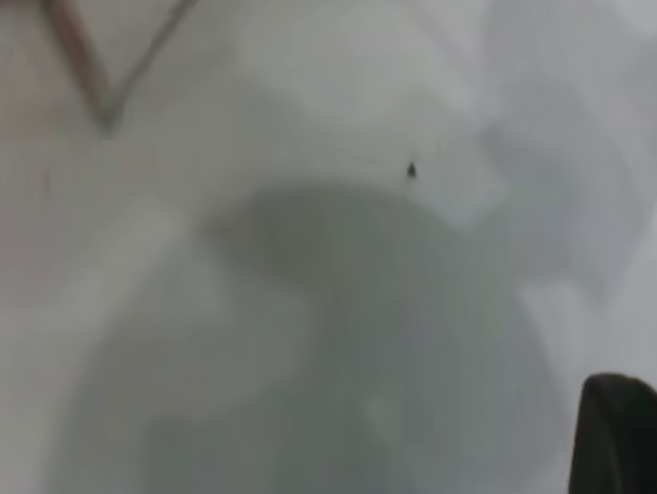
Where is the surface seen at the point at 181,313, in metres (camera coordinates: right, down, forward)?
(-0.041, 0.019, 0.266)

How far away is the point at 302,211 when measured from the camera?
0.967 ft

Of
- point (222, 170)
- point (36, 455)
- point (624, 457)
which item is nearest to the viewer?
point (624, 457)

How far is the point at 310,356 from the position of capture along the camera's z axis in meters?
0.28

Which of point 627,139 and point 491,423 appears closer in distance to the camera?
point 491,423

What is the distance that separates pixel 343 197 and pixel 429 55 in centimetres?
6.9

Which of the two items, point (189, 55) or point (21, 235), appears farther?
point (189, 55)

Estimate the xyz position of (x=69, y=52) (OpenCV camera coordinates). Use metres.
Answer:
(-0.072, -0.054, 0.268)

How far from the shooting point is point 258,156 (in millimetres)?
292

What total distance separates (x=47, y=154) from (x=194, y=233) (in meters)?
0.05

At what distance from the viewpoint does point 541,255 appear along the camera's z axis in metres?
0.34

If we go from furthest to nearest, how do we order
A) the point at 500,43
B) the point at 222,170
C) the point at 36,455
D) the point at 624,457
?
the point at 500,43, the point at 222,170, the point at 36,455, the point at 624,457

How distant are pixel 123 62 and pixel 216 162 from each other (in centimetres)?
3.9

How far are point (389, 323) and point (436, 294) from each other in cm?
2.2

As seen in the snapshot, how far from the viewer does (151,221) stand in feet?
0.88

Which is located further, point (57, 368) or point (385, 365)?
point (385, 365)

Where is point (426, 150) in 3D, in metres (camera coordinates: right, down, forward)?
(0.033, -0.033, 0.326)

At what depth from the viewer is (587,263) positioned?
1.147 ft

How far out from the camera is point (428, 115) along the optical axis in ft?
1.08

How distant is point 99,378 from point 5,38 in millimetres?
95

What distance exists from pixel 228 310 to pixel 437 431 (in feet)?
0.25

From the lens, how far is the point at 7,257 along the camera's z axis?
24.6 cm

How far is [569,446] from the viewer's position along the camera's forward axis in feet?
1.06
